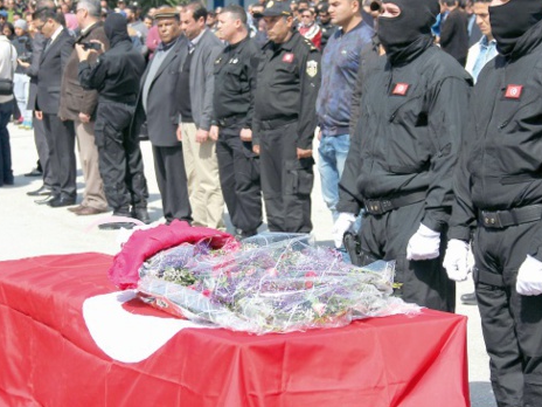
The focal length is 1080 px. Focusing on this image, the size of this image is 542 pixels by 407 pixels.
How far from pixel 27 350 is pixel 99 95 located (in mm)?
5862

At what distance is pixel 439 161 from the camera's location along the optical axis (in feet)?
15.3

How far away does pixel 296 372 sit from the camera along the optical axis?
146 inches

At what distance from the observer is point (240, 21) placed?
30.2 ft

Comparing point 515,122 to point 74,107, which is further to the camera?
point 74,107

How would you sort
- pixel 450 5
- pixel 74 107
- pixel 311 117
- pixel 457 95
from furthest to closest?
pixel 450 5
pixel 74 107
pixel 311 117
pixel 457 95

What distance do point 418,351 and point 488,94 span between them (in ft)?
3.81

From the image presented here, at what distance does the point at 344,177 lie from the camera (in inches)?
205

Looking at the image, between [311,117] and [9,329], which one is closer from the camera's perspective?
[9,329]

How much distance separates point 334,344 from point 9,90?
9377 mm

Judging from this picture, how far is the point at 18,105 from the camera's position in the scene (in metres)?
19.1

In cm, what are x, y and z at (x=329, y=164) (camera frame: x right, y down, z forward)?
(46, -30, 834)

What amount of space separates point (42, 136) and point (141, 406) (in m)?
8.90

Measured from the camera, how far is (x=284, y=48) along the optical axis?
28.0 ft

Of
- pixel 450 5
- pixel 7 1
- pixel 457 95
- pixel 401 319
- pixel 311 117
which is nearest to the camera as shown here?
pixel 401 319

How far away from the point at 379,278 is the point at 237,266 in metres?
0.55

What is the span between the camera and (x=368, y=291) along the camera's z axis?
13.1 feet

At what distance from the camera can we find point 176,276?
13.8 feet

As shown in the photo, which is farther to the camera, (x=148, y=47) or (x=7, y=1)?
(x=7, y=1)

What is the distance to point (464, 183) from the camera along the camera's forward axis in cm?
450

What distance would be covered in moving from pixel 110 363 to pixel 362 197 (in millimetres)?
1484

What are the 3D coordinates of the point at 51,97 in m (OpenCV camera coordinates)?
(-2.34, -1.13, 11.45)

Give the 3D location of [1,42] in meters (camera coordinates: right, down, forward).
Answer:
(-3.15, -1.88, 12.54)
